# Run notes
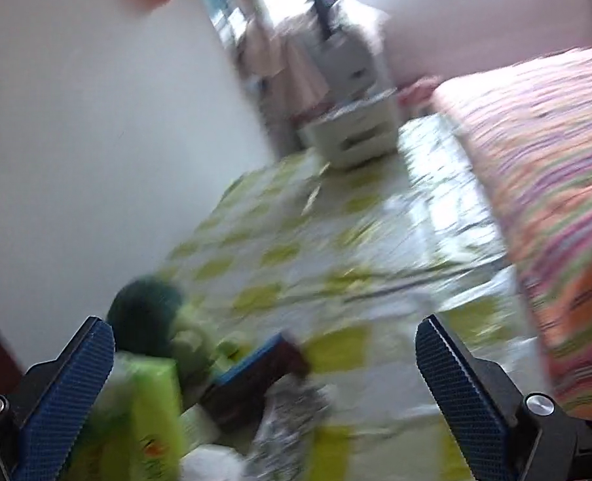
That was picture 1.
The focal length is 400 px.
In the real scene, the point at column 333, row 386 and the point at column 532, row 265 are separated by 24.4 cm, point to point.
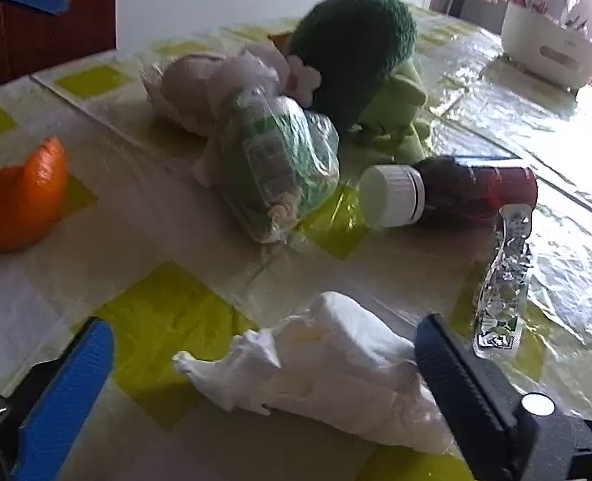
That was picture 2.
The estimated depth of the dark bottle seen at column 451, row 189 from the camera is 19.7 cm.
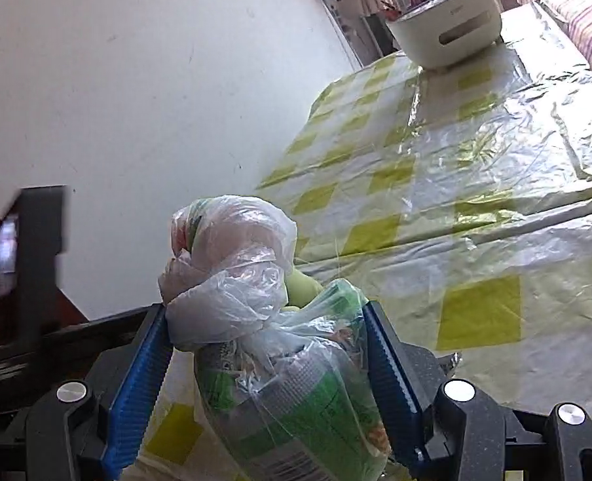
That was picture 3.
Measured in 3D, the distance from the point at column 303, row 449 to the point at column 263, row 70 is 113.7 cm.
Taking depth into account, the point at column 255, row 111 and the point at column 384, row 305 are 84.4 cm apart.
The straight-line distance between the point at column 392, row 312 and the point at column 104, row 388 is 24.7 cm.
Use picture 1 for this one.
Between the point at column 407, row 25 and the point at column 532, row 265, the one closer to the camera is the point at column 532, row 265.
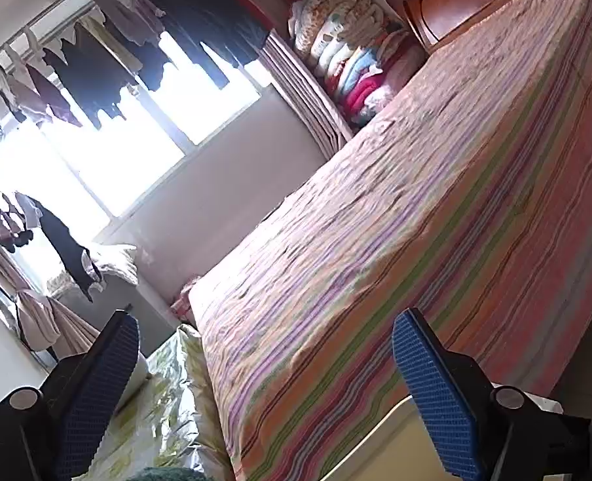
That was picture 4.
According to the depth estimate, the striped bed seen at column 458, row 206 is 50.7 cm from the camera.
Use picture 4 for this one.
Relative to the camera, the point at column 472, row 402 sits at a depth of 7.6 cm.
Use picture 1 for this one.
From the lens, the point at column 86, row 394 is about 8.4 cm away.
